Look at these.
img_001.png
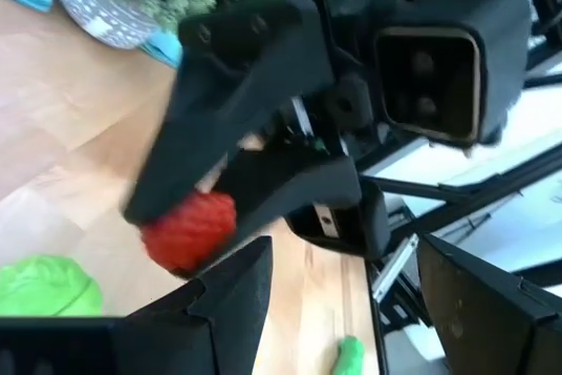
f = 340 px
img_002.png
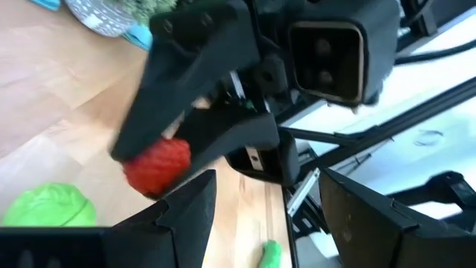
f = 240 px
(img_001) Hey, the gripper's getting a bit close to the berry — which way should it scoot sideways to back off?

right

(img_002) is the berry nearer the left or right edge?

left

